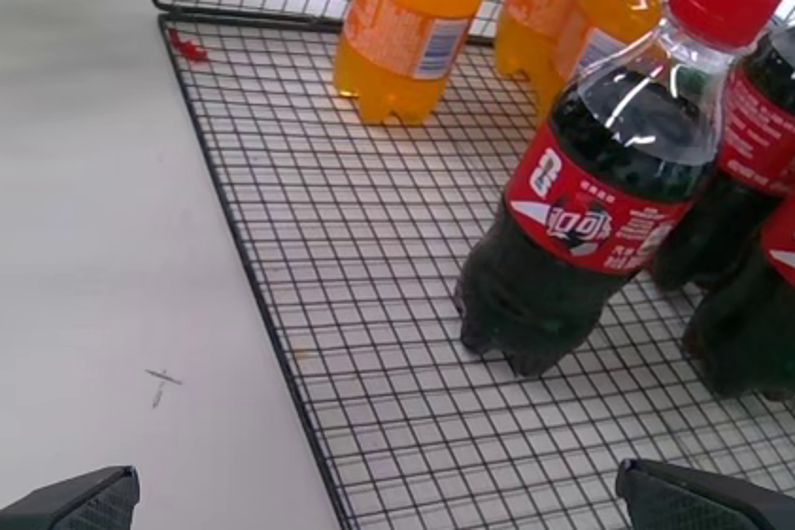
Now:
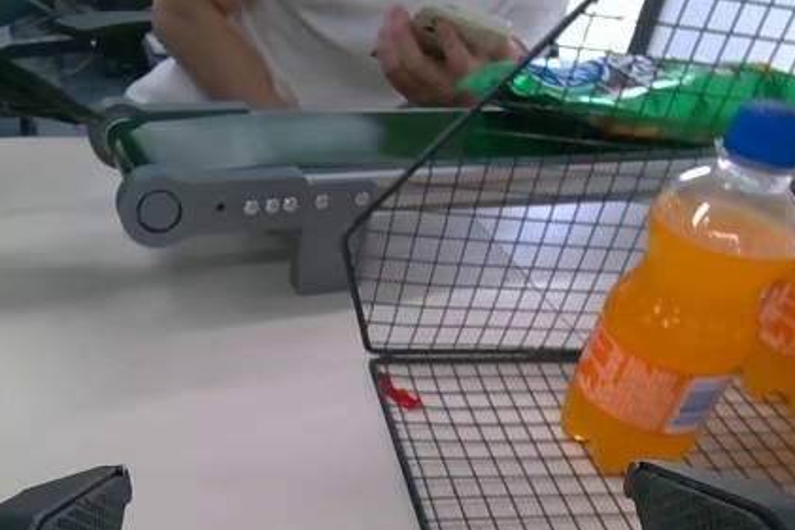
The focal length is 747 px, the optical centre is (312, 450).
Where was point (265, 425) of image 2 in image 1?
[55, 66]
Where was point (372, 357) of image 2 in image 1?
[161, 13]
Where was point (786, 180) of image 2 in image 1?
out of view
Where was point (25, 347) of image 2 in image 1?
out of view
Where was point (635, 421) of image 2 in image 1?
[389, 66]
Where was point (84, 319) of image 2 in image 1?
out of view
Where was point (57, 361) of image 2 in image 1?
out of view
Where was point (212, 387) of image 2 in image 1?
out of view
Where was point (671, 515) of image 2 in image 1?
on the gripper
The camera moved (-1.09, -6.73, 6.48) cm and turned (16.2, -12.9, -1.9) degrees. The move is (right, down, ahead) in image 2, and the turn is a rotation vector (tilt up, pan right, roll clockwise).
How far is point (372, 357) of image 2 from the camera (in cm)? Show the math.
Same point in image 1: (161, 13)
Lens distortion: too large to triangulate
Depth ~ 39.2 cm
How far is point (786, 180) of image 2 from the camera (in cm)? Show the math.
Same point in image 1: out of view, so can't triangulate
Depth ~ 25.4 cm
